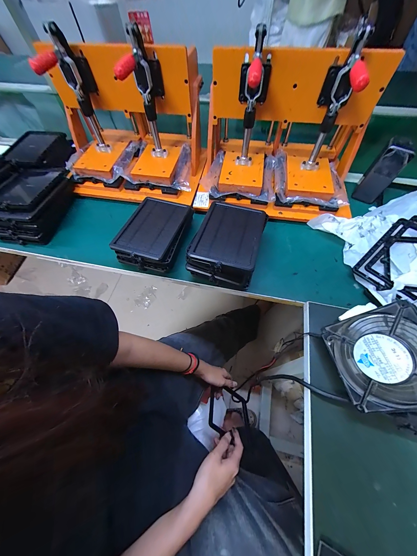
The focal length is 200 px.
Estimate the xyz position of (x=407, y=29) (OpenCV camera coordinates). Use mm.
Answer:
(1170, -1463, 1183)

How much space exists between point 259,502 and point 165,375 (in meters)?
0.310

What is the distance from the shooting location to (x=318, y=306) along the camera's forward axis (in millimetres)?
379

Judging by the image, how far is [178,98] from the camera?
1.506ft

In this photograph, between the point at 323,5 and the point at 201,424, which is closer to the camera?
the point at 201,424

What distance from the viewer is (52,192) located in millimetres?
502

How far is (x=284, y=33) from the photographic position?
1376 millimetres

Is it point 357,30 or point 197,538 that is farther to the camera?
point 357,30

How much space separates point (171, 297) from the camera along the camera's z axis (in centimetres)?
124.3

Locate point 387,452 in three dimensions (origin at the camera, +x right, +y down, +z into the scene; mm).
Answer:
(244, 237, 274)

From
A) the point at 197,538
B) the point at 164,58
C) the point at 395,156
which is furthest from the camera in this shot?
the point at 395,156

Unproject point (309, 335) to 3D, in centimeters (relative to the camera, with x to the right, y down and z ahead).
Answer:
(17.7, 10.1, 35.1)

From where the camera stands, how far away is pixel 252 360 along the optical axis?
1063 mm

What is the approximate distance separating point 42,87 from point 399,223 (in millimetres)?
1551

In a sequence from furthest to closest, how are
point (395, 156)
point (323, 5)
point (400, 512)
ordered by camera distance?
point (323, 5) → point (395, 156) → point (400, 512)

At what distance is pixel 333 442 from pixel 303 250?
34.7 centimetres

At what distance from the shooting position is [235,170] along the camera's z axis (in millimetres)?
502

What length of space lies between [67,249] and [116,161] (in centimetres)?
26.8

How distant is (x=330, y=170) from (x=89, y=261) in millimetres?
607

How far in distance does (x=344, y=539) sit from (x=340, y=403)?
0.140 m

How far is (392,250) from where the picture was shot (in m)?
0.414

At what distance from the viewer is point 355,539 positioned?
0.767ft
